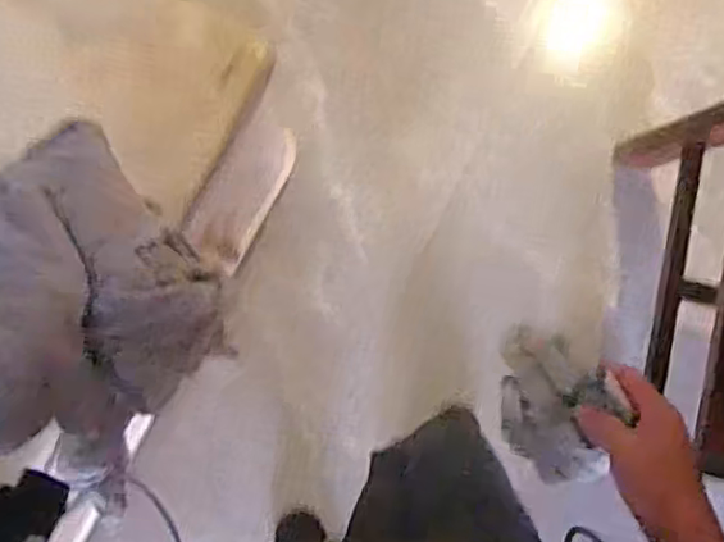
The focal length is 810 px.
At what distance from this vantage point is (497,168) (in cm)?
148.6

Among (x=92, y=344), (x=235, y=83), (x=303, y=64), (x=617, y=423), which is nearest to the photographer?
(x=92, y=344)

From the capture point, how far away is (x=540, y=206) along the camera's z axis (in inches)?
57.21

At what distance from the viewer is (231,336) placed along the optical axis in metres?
1.442

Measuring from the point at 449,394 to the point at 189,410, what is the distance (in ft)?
1.507

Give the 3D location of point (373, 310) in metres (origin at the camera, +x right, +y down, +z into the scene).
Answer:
(0.021, 0.075, 1.481)

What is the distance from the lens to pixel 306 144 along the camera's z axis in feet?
4.947

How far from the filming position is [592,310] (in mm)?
1429

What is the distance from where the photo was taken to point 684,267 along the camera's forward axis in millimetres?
1284

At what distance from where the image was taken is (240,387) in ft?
4.660

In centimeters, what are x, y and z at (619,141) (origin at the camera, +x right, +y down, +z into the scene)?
(46.3, -23.0, 146.4)

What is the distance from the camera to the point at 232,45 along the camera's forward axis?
96.2cm

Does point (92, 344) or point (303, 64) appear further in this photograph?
point (303, 64)

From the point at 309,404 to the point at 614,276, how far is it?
0.593 metres

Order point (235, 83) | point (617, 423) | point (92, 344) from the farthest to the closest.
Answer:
point (235, 83) → point (617, 423) → point (92, 344)

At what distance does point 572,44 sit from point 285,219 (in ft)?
2.046

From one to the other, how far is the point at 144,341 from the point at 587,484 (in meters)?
0.369

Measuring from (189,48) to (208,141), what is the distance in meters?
0.117

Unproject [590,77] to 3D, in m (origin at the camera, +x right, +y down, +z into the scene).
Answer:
(0.416, -0.351, 1.490)

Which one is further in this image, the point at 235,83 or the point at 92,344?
the point at 235,83

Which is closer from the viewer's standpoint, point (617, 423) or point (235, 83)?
point (617, 423)

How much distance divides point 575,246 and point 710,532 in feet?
3.177

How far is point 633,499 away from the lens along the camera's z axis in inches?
21.31
